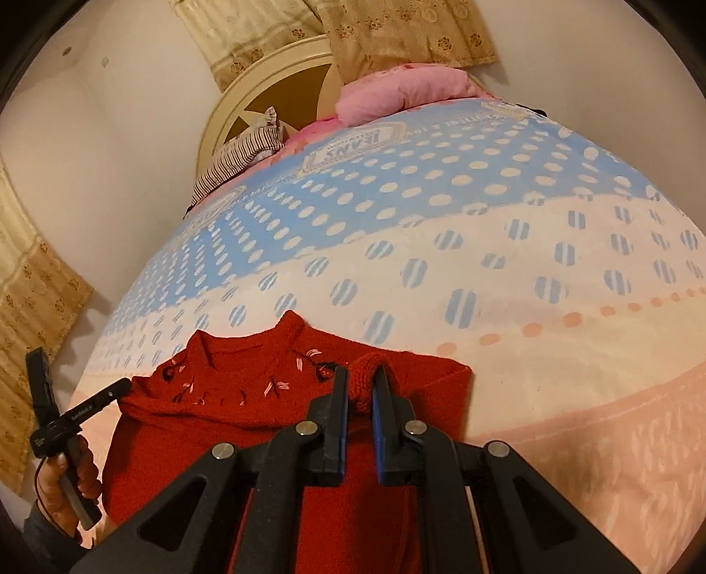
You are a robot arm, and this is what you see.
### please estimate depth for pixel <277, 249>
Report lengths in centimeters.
about 38.5 centimeters

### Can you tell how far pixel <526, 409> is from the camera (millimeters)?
about 126 millimeters

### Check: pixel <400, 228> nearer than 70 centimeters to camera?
yes

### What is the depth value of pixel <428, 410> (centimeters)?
about 14.5 centimeters

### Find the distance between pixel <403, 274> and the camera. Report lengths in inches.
about 9.2 inches

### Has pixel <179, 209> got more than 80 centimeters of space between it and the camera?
yes

